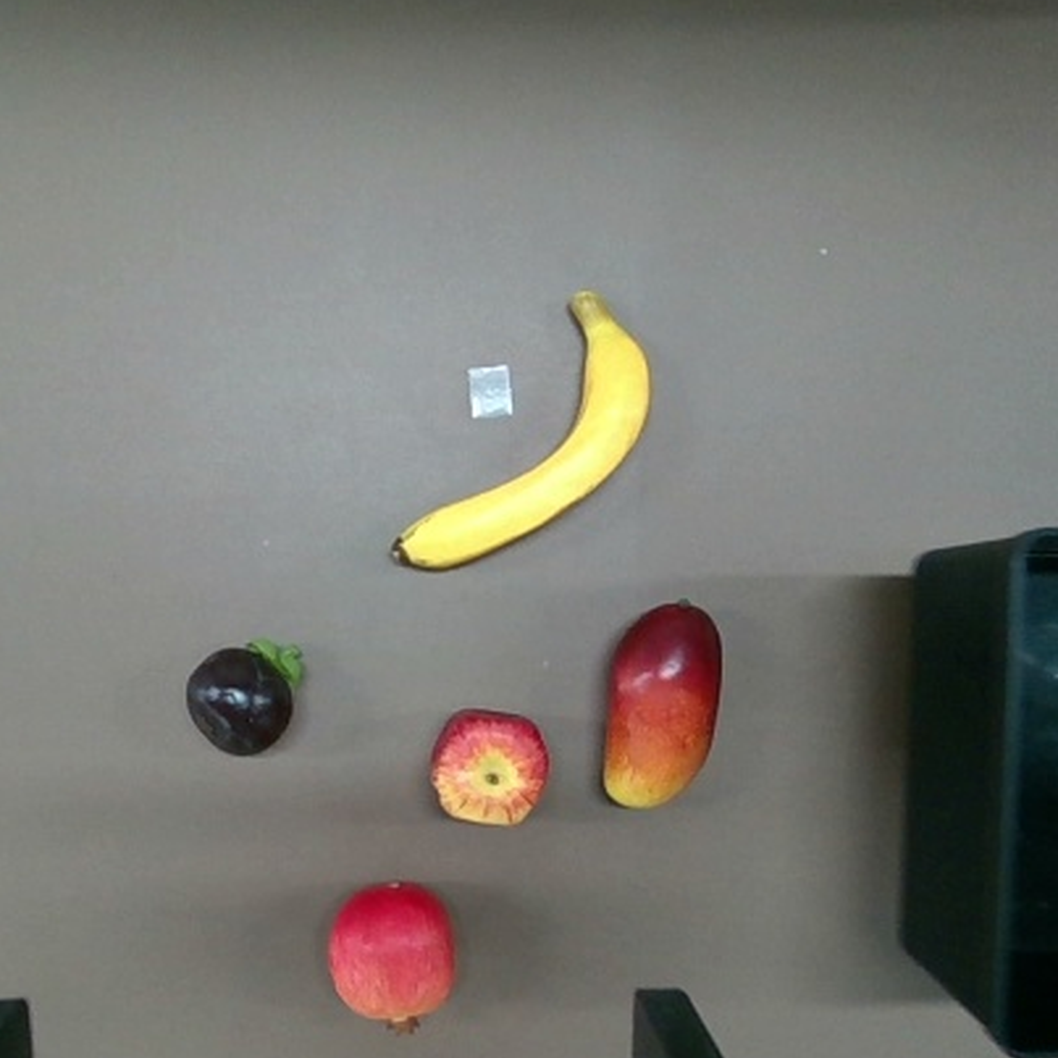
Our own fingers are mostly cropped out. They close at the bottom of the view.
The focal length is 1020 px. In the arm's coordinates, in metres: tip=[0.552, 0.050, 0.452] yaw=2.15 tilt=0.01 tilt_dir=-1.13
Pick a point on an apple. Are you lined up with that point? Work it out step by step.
Apple: pixel (486, 765)
Spot straight below the gripper: (397, 668)
Gap right in the image ≈ 0.050 m
Gap up in the image ≈ -0.047 m
Image right, in the arm's axes = (cos(yaw), sin(yaw)) = (cos(2.15), sin(2.15)) = (-0.547, 0.837)
Image up, in the arm's axes = (-sin(yaw), cos(yaw)) = (-0.837, -0.547)
Move = gap right × image right + gap up × image up = 0.050 × (-0.547, 0.837) + (-0.047) × (-0.837, -0.547) = (0.012, 0.068) m
Target = tip + move = (0.552, 0.050) + (0.012, 0.068) = (0.564, 0.118) m
Length of the move = √(0.012² + 0.068²) = 0.069 m
Lined up (within 0.02 m)? 0.069 ≥ 0.02, so no
